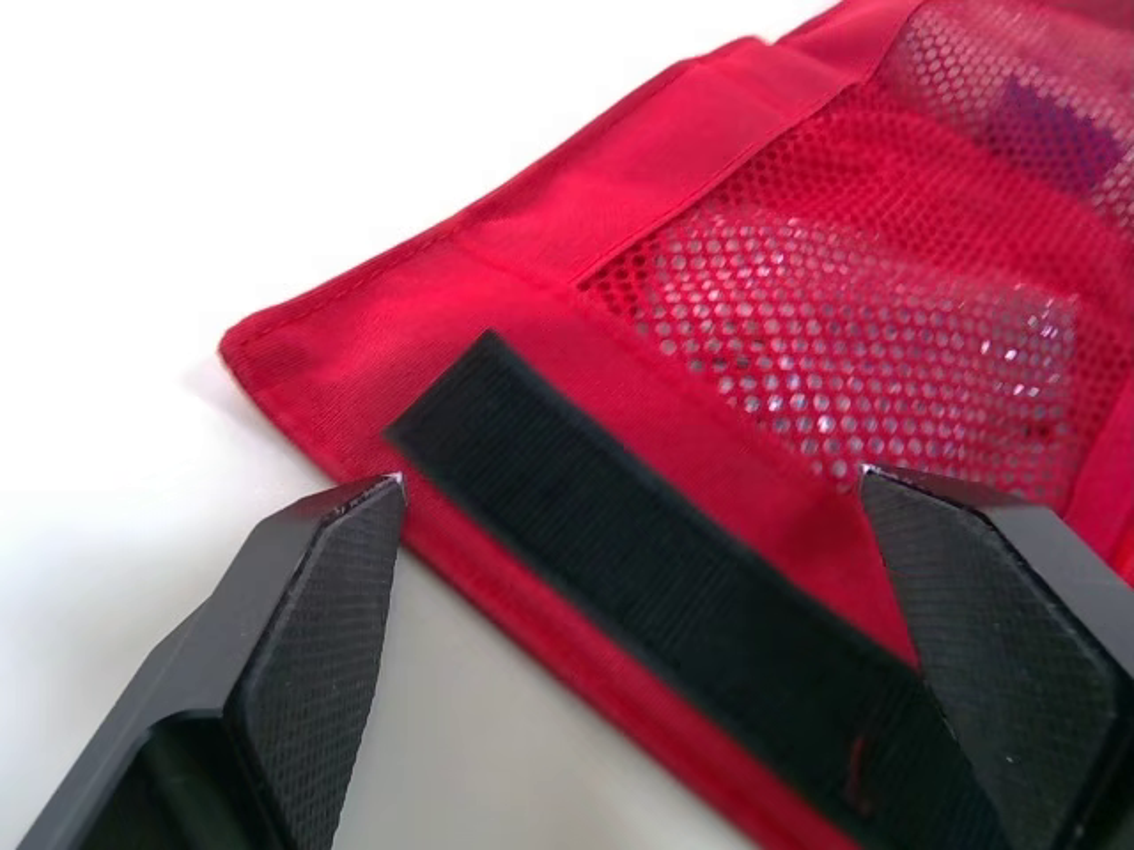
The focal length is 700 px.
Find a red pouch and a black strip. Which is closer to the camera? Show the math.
Red pouch: pixel (837, 248), depth ≈ 14.0 cm
Black strip: pixel (821, 703), depth ≈ 9.5 cm
Compare the depths: 9.5 < 14.0
Closer: black strip
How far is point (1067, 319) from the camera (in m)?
0.14
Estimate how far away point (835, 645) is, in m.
0.10
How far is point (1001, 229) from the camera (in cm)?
15.9
